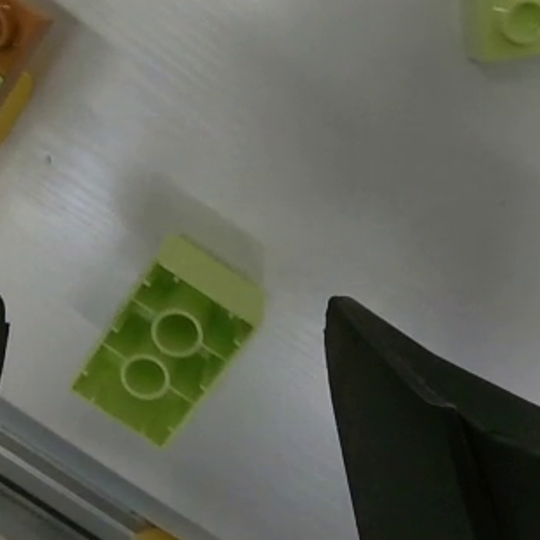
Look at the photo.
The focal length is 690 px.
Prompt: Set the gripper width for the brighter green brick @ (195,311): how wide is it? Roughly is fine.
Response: The width of the brighter green brick @ (195,311) is 0.03 m.

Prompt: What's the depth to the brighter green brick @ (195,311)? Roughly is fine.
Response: In this image, the depth of the brighter green brick @ (195,311) is roughly 0.17 m.

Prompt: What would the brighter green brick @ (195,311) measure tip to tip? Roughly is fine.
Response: The longest visible dimension of the brighter green brick @ (195,311) is 0.05 m.

